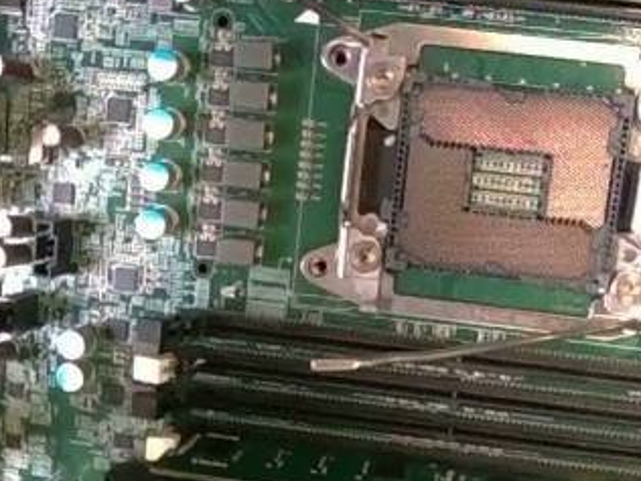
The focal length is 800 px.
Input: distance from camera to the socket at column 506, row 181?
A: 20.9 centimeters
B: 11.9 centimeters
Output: A
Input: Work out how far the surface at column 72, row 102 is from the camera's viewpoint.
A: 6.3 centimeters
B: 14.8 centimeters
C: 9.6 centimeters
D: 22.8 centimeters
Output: D
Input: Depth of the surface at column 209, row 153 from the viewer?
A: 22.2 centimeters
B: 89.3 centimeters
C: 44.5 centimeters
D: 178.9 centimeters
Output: A
